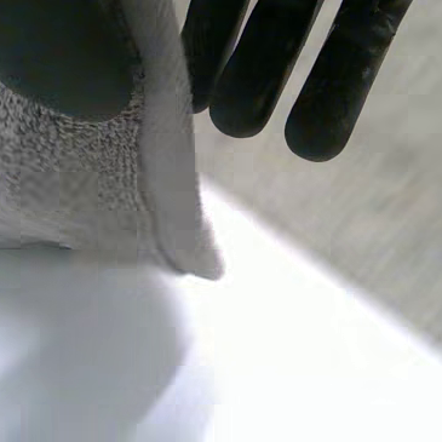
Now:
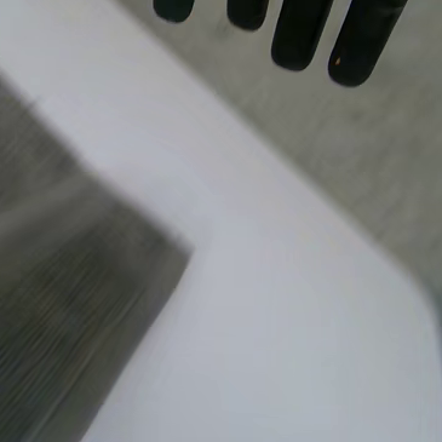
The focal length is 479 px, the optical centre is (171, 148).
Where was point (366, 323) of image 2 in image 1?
out of view
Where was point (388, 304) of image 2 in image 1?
out of view
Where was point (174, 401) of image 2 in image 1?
out of view
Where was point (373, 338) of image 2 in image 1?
out of view
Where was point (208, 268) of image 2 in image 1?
out of view
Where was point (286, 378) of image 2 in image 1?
out of view
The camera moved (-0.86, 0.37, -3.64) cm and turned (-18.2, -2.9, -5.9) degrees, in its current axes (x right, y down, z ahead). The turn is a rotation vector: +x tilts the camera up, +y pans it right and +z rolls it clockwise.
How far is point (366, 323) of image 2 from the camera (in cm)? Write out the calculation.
In image 1: out of view, so can't triangulate
Estimated depth ~ 47.5 cm
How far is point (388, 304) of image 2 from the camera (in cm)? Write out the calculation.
In image 1: out of view, so can't triangulate
Estimated depth ~ 53.7 cm
